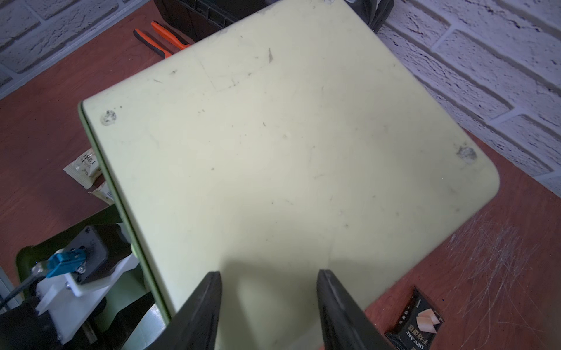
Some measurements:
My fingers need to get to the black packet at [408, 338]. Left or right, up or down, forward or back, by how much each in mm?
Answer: 192 millimetres right / 234 millimetres down / 91 millimetres forward.
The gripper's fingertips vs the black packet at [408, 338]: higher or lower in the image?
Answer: Higher.
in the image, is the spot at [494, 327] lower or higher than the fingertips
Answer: Lower.
